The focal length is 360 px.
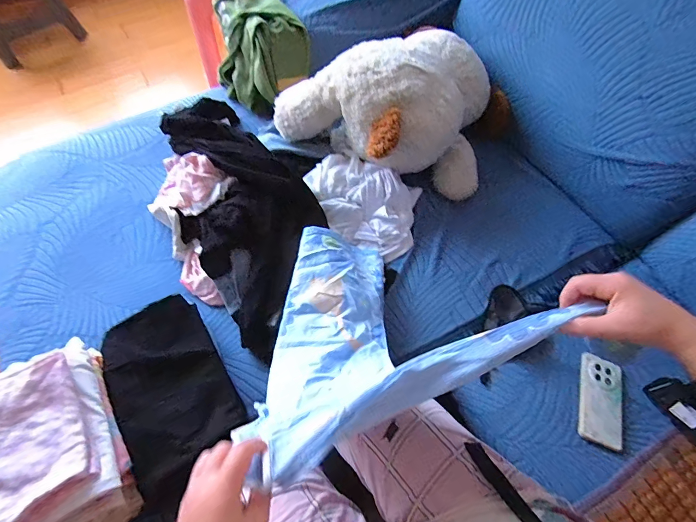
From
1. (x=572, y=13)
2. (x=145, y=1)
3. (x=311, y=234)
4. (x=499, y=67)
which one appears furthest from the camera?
(x=145, y=1)

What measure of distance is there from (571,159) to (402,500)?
85.7cm

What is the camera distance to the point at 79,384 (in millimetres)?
577

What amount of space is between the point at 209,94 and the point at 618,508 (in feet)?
4.407

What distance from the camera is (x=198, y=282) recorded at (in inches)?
31.42

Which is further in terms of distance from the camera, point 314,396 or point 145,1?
point 145,1

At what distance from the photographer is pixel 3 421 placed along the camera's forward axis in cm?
53.3

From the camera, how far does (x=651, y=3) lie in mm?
717

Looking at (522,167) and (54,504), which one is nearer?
(54,504)

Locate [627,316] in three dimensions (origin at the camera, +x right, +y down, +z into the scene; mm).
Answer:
(302, 60, 393)

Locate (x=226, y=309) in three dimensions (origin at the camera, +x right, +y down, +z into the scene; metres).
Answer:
(-0.263, 0.104, 0.784)

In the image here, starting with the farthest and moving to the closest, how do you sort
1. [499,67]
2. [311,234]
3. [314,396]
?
[499,67], [311,234], [314,396]

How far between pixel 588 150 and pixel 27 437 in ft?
4.000

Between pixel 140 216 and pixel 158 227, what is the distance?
0.194 feet

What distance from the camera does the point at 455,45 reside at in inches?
36.33

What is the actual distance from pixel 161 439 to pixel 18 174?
813mm

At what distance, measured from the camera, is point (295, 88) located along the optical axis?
0.844 m

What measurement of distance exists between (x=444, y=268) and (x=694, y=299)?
55.4 centimetres

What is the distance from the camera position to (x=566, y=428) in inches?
26.26

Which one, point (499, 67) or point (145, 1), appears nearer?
point (499, 67)

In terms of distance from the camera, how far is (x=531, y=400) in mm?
692

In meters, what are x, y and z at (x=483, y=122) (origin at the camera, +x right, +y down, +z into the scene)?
(0.372, -0.381, 0.999)

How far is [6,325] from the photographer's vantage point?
0.752 m
